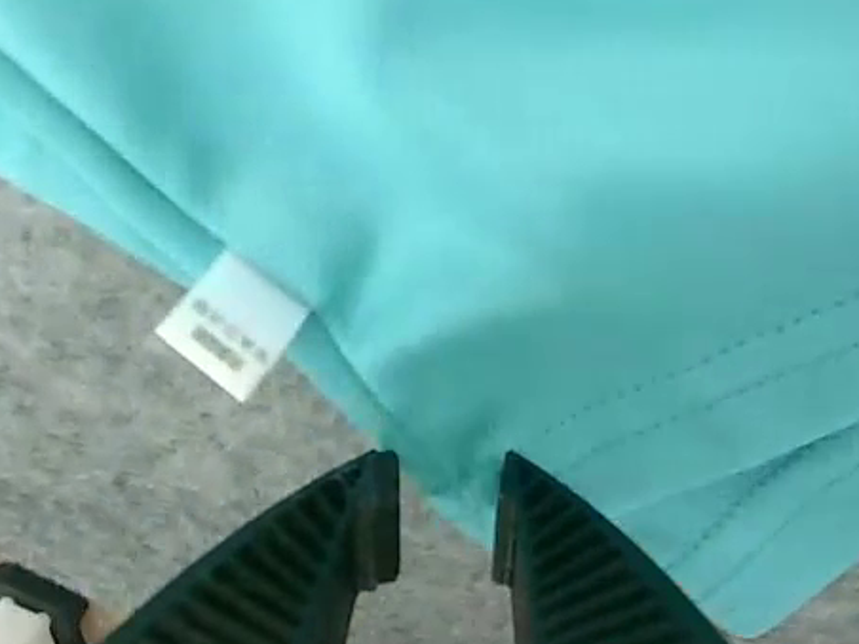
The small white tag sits thirteen centimetres from the camera.
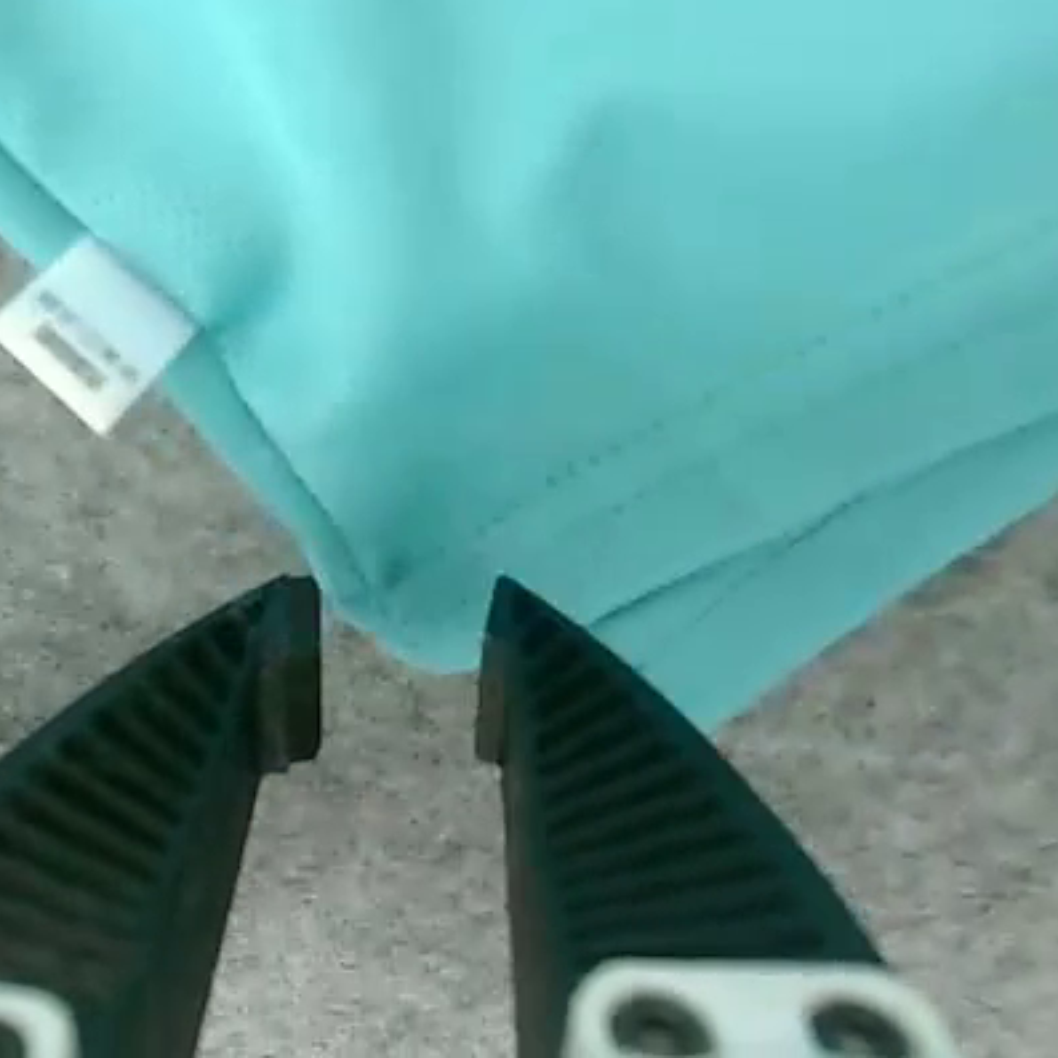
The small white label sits thirteen centimetres from the camera.
